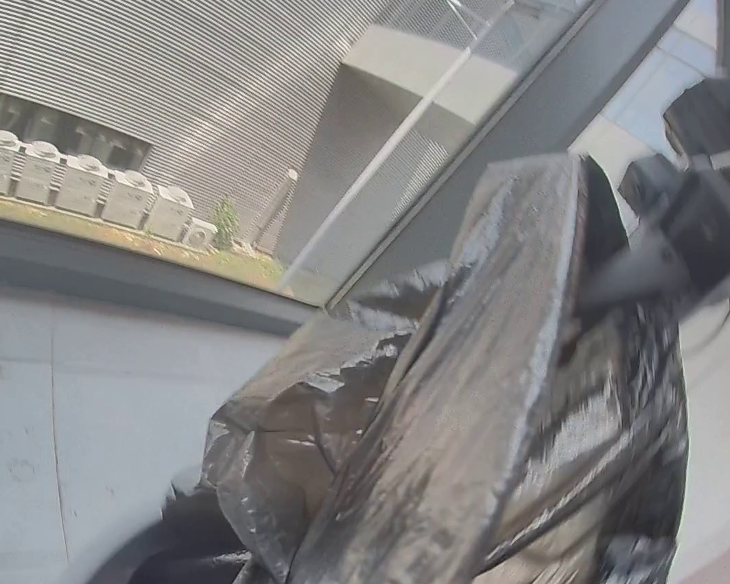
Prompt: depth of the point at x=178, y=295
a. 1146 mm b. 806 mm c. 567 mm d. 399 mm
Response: c

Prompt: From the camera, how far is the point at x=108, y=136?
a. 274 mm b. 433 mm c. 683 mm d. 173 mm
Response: b

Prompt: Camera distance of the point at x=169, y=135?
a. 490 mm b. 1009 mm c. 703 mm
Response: a

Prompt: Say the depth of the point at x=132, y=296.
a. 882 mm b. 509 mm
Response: b

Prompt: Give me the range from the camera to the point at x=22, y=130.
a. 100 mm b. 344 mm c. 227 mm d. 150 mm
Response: b

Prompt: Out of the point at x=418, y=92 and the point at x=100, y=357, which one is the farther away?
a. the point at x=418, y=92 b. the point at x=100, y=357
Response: a

